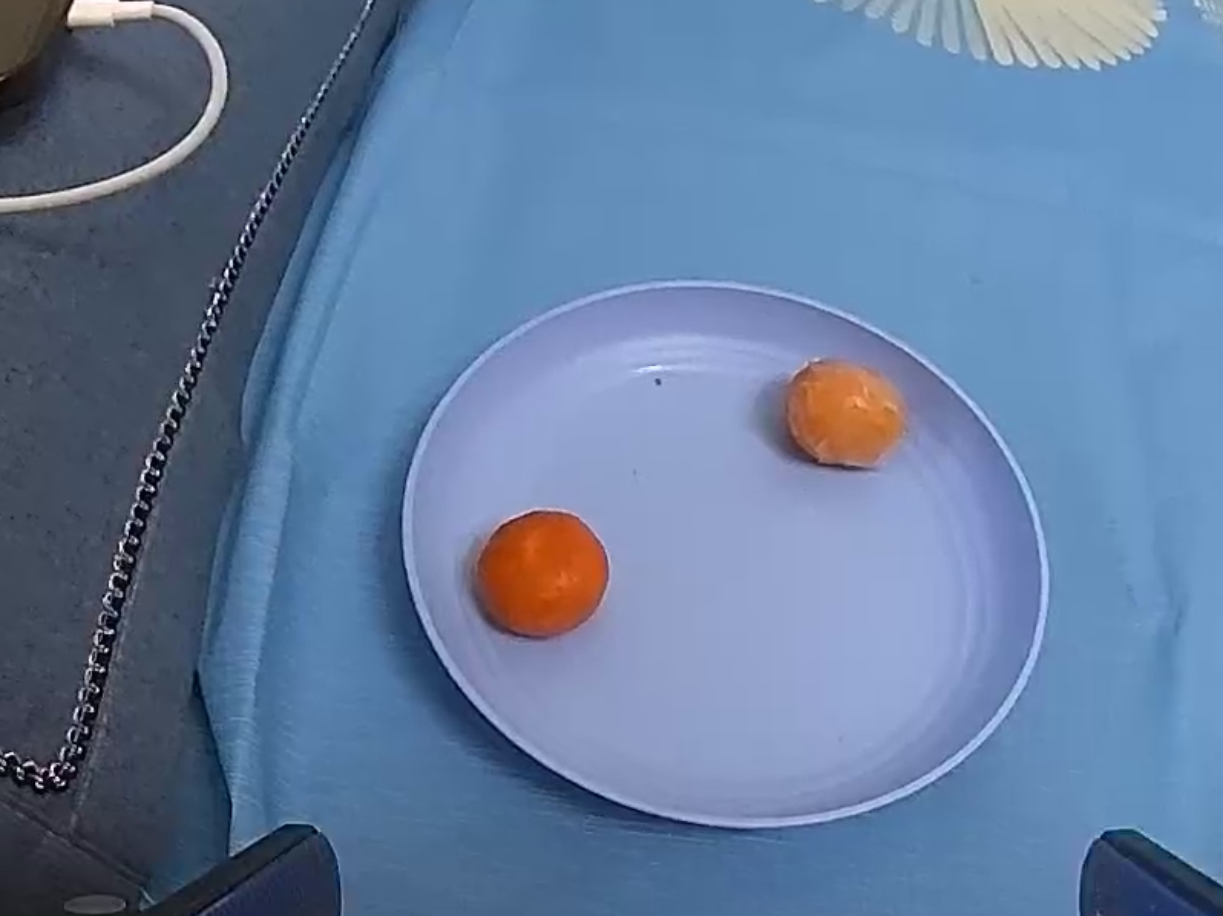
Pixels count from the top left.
Q: A snug case is made for the orange at (541, 565) and another for the pale blue plate at (806, 641). Which case should the gripper reach for to store the pale blue plate at (806, 641), the bigger box or the smaller box?
A. the bigger box B. the smaller box
A: A. the bigger box
Q: Which would be easier to squeeze onto a nearly full shelf, the pale blue plate at (806, 641) or the orange at (541, 565)?
A. the pale blue plate B. the orange
A: B. the orange
